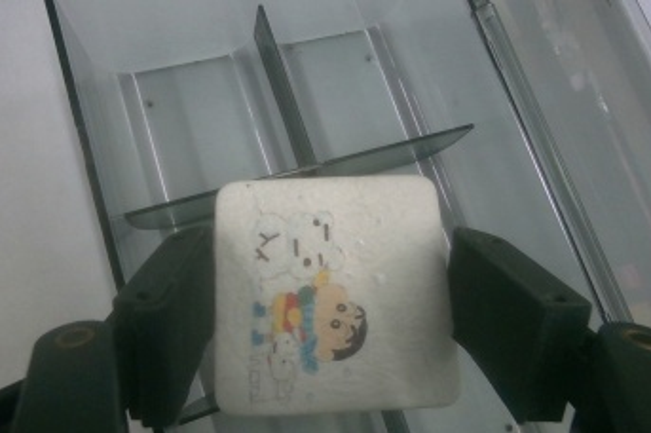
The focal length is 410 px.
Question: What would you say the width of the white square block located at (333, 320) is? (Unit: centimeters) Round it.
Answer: Roughly 5 centimeters

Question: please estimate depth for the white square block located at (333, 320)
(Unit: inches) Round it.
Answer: Roughly 3 inches

